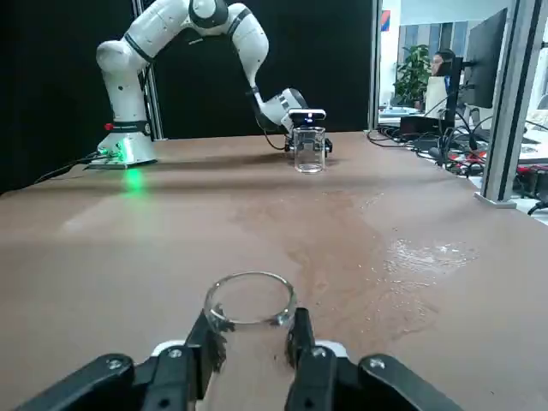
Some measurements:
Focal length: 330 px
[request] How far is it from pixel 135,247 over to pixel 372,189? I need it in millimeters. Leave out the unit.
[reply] 518
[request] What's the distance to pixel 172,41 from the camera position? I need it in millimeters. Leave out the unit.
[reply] 1062
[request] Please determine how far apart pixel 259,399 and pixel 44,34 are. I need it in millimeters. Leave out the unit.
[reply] 1334
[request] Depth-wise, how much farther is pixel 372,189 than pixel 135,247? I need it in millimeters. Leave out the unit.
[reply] 238
